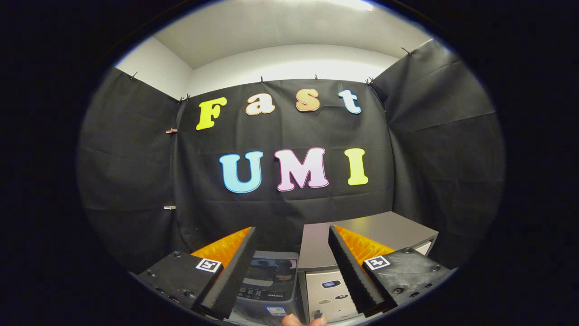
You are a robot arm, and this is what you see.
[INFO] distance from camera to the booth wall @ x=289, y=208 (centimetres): 96.1
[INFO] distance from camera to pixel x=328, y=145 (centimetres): 103.1
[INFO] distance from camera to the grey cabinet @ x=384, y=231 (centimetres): 36.6
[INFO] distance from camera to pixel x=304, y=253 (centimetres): 32.8
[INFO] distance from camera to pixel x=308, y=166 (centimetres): 100.8
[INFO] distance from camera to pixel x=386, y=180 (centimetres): 95.5
